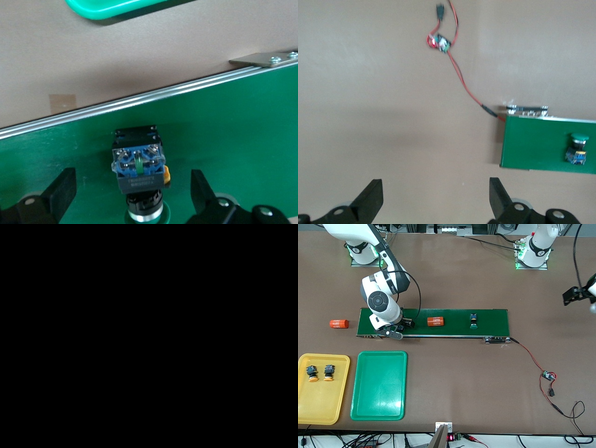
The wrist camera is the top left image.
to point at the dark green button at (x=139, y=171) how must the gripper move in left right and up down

0.5 cm right, 1.8 cm up

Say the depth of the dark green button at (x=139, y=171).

13.1 cm

